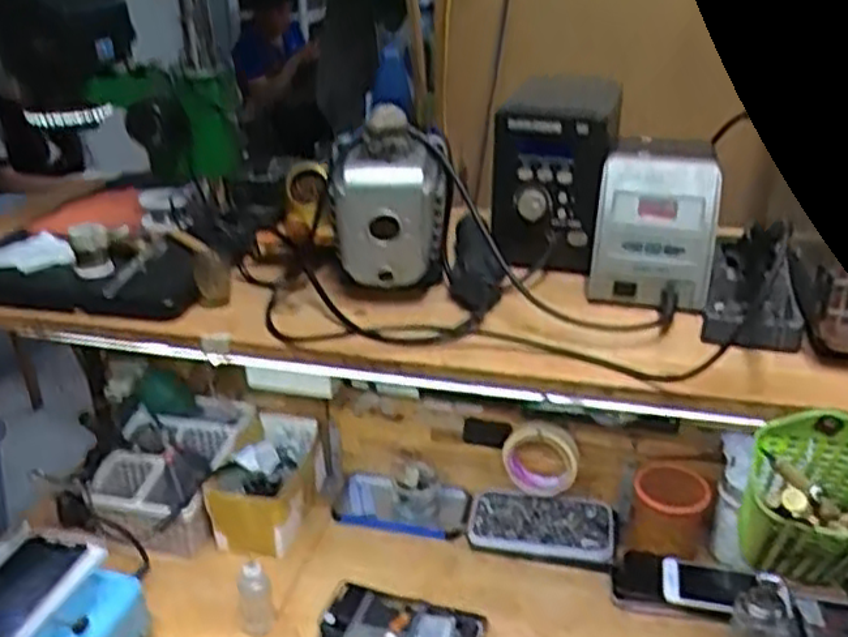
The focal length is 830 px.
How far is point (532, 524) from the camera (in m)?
1.05
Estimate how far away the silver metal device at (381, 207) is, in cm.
74.1
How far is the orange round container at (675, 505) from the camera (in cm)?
102.3
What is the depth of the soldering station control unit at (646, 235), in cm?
75.3
